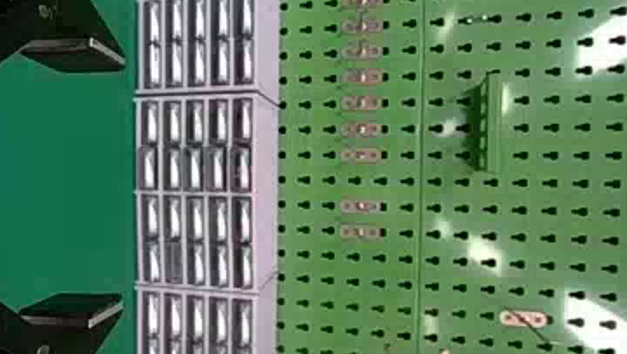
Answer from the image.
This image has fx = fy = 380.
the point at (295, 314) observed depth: 0.758 m.
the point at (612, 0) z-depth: 0.675 m.
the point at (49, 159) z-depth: 0.469 m.
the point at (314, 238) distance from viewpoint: 0.752 m.
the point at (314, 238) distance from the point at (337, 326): 0.183 m.
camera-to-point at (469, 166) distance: 0.710 m.
